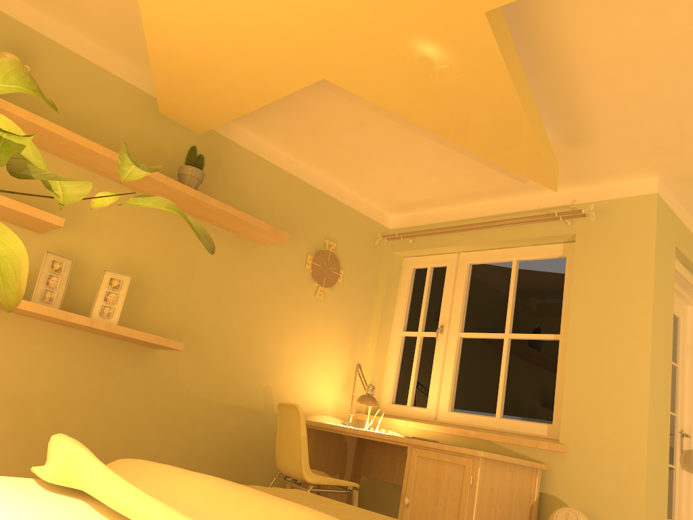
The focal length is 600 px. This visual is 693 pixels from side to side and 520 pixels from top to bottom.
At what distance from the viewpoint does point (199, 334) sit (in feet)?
11.6

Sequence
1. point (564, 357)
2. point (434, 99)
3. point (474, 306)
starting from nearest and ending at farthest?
point (434, 99)
point (564, 357)
point (474, 306)

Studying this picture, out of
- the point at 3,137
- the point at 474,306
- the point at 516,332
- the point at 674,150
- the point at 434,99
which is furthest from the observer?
the point at 474,306

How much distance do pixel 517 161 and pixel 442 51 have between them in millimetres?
936

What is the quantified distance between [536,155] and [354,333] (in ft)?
6.64

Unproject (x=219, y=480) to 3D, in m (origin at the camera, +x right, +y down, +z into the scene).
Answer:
(-0.36, 0.62, 1.68)

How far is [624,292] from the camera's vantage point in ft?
11.1

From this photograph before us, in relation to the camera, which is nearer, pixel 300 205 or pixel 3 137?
pixel 3 137

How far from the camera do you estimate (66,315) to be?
271cm

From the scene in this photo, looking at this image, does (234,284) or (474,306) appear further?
(474,306)

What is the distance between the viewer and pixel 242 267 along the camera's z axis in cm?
378

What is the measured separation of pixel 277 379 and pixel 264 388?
11cm

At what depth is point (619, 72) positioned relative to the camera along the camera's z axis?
8.68 feet

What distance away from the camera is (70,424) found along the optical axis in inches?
117

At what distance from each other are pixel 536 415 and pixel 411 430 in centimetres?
85

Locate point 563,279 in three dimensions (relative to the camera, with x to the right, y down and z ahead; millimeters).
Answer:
(1380, 127, 3818)

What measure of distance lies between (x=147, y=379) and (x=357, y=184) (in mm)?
1980

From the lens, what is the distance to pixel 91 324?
110 inches

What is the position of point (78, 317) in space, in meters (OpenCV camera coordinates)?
(-1.23, 0.26, 2.75)

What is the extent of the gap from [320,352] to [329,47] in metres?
2.32

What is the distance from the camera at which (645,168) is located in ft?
11.1

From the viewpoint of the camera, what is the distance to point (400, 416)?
4.32 metres
